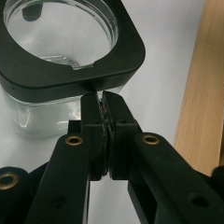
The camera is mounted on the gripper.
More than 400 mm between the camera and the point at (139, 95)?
no
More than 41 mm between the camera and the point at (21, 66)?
yes
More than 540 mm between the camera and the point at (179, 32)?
no
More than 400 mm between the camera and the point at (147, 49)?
no
